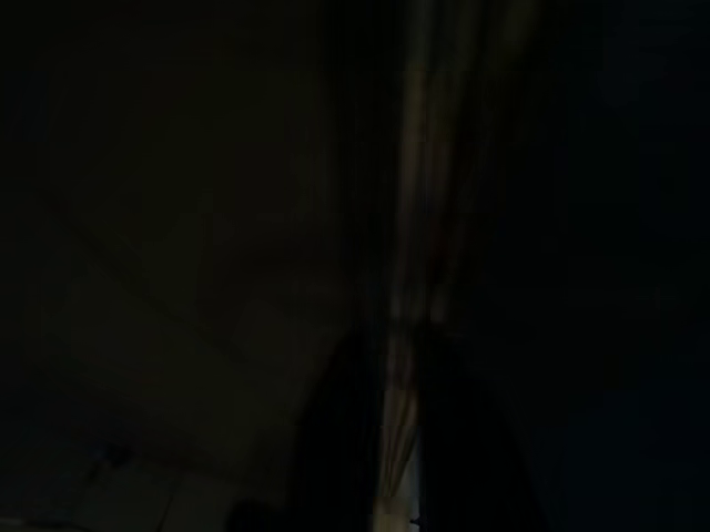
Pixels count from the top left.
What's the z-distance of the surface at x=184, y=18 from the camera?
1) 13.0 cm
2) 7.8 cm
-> 2)
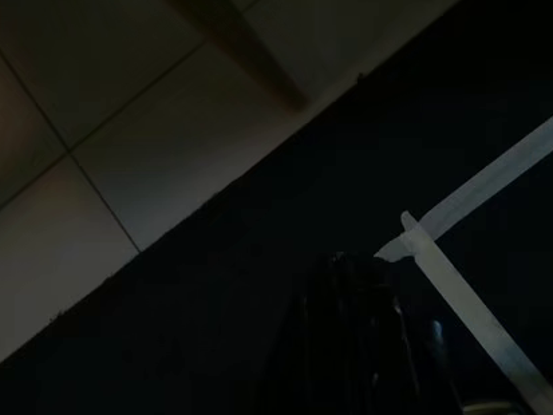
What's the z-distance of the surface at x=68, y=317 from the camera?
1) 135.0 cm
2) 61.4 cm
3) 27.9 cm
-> 2)
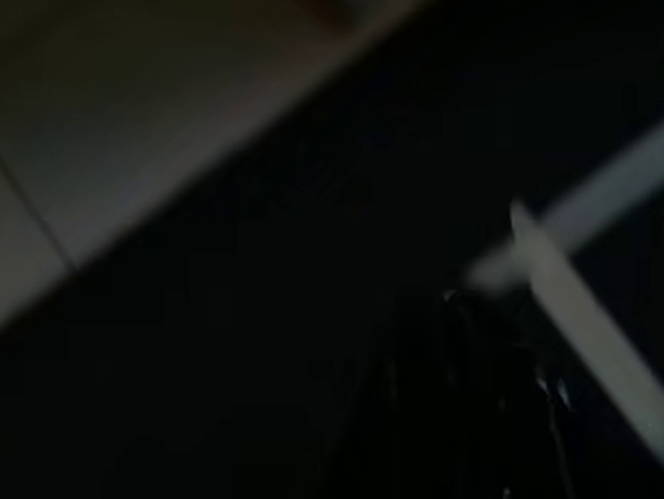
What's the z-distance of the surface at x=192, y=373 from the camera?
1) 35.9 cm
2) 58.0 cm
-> 2)
